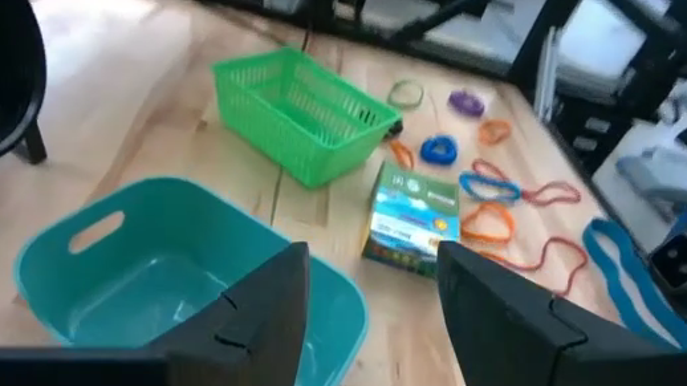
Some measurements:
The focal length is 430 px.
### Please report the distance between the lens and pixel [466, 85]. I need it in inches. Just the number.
27

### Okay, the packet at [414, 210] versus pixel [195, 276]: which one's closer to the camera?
pixel [195, 276]

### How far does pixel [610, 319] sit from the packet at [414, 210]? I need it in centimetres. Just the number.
18

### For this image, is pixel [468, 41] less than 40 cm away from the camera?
no

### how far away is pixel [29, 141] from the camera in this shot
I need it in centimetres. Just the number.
30

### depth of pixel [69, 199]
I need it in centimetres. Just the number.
29

